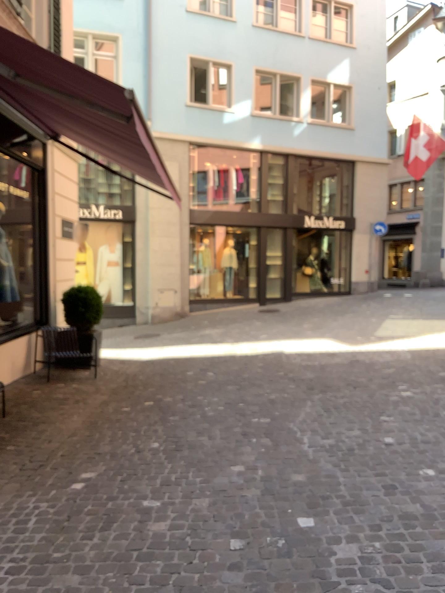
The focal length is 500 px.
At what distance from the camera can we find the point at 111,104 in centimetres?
358

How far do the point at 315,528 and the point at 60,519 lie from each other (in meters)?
1.48

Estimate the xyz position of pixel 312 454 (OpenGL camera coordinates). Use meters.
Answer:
(0.68, -1.21, -3.78)

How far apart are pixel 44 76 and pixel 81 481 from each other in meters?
2.90

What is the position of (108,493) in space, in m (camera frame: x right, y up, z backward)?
(-0.75, -1.30, -3.27)

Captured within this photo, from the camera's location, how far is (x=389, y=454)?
3713mm

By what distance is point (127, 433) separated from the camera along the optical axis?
4.52 m

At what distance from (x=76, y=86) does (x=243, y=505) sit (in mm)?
3038

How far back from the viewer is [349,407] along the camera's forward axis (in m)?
4.89

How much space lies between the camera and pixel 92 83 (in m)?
3.55

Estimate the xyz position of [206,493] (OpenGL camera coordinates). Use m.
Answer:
(-0.11, -1.27, -3.19)

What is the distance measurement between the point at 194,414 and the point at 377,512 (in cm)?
241

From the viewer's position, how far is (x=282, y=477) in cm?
338

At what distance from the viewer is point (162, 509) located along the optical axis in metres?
3.00

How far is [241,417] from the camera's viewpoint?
4770 mm

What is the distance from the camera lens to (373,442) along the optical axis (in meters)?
3.97
